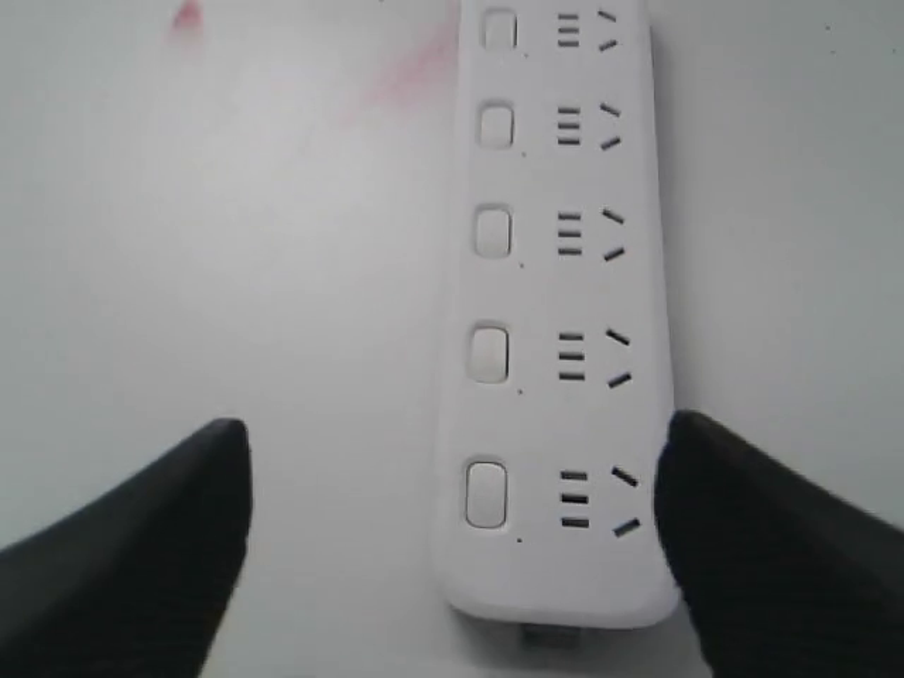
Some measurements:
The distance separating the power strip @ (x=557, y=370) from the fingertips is 97 mm.
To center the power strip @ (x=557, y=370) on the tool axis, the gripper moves 31 mm right and 20 mm down.
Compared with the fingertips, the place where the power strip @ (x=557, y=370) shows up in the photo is higher.
